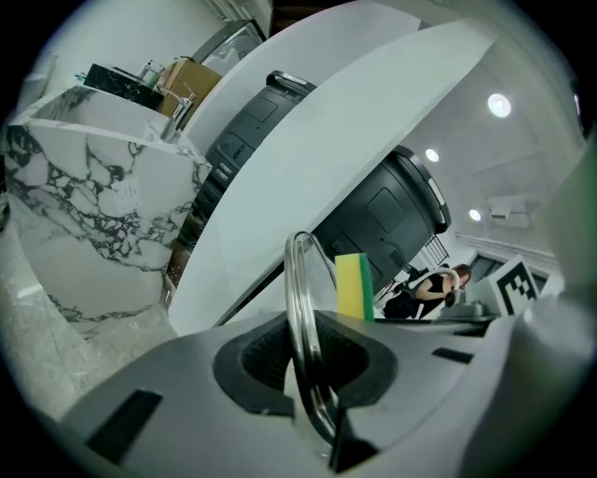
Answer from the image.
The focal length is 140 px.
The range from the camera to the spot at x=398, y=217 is 0.506 m.
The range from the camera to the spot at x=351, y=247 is 0.561 m.
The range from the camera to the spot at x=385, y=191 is 0.493 m.
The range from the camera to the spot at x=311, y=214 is 0.275 m.
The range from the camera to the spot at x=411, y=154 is 0.394 m.
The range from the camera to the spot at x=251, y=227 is 0.313 m.
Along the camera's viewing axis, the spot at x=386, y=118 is 0.207 m out.
